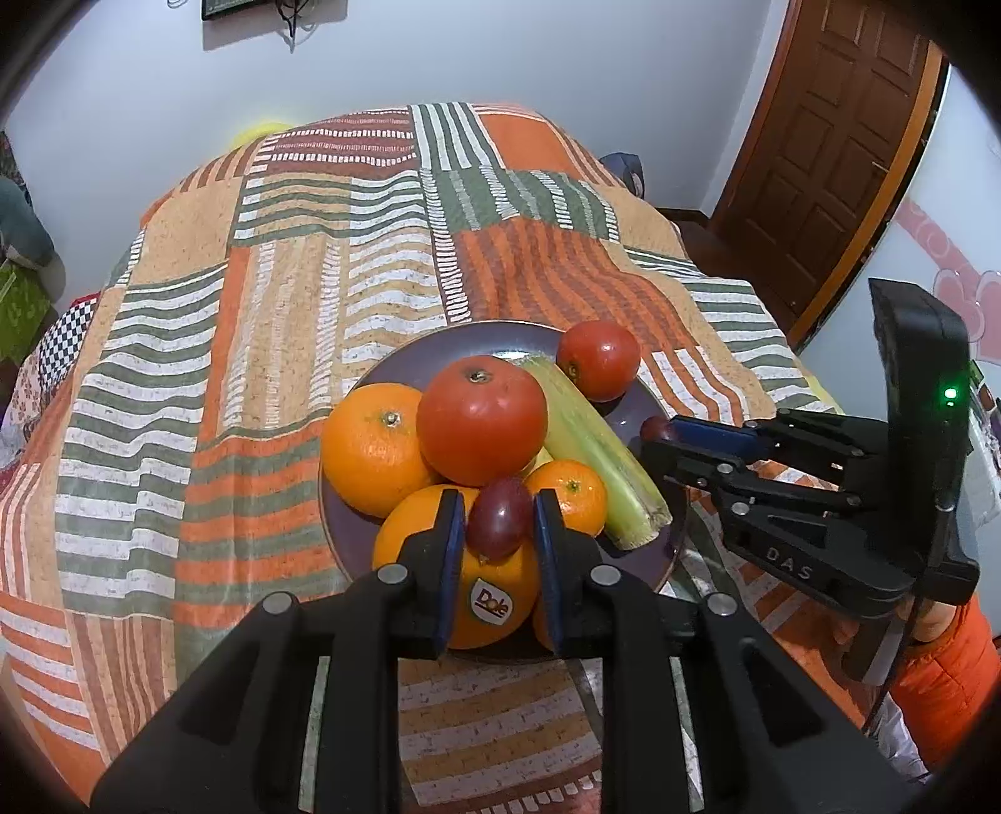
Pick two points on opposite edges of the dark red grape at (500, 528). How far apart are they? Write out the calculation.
Real size ≈ 2.6 cm
Edges: (500, 479), (500, 560)
Size in pixels = 560 - 479 = 81 px
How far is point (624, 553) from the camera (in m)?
0.176
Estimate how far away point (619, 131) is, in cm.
123.1
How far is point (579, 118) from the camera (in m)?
1.129
